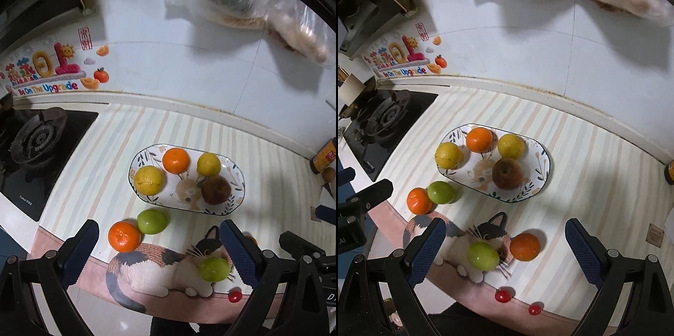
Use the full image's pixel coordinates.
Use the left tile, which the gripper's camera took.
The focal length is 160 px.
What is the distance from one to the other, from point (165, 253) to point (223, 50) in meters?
0.488

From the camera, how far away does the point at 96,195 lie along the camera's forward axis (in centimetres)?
35.1

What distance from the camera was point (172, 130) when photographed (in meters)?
0.463

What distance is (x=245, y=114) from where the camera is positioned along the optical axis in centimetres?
44.3

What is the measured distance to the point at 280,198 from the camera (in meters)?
0.372

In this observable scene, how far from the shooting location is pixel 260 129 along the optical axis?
45.4 centimetres

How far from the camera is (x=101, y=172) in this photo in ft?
1.253

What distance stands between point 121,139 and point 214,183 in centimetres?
28.3

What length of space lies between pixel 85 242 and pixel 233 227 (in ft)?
0.321

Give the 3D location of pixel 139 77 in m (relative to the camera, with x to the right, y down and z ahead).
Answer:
(-0.081, -0.278, 0.424)

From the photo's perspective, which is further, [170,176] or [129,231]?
[170,176]

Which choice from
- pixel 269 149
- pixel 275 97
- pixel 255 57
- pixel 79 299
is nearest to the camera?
pixel 79 299

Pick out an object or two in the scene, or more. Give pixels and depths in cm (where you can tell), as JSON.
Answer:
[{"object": "sauce bottle", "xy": [329, 152]}, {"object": "gas stove", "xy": [33, 141], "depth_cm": 40.1}, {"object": "oval patterned plate", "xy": [236, 178], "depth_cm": 37.3}, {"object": "green fruit", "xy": [152, 221], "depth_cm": 28.2}, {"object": "brown apple", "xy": [216, 190], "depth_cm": 30.8}, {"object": "orange", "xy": [124, 236], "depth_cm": 26.5}]

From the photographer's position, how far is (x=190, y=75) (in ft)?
1.266

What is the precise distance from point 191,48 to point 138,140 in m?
0.295

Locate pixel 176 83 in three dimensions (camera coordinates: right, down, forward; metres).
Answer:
(0.030, -0.249, 0.420)

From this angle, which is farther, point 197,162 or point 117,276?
point 197,162

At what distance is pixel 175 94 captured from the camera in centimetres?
45.5
